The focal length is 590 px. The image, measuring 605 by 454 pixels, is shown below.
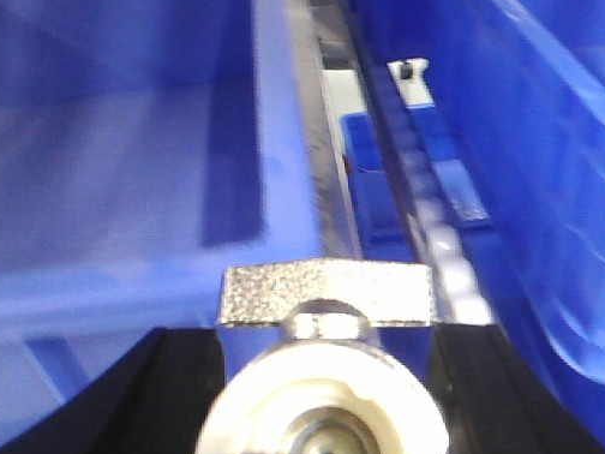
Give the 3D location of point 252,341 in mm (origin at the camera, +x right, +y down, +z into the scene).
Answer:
(-19, 44, 229)

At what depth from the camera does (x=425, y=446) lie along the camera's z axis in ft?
0.295

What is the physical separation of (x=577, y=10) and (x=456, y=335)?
62.2 centimetres

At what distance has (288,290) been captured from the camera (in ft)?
0.378

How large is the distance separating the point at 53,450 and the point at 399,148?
1.632 feet

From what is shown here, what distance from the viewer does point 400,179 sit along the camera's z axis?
20.55 inches

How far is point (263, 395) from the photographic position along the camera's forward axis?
94 mm

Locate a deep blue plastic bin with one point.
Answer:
[90,149]

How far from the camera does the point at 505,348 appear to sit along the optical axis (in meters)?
0.100

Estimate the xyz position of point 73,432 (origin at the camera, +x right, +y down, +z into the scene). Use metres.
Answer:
(-0.029, 0.026, 0.078)

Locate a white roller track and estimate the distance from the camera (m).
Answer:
[425,198], 0.487 m

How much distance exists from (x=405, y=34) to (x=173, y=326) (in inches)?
19.84

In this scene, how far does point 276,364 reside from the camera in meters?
0.096

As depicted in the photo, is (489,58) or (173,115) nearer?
(489,58)

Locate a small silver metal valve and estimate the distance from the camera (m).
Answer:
[323,425], 0.096 m

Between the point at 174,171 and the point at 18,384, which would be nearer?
the point at 18,384

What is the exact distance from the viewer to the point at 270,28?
334 mm

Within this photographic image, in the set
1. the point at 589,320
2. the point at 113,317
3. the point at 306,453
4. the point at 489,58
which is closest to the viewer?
the point at 306,453

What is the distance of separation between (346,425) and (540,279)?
0.313 metres

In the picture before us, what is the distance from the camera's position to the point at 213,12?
0.582m
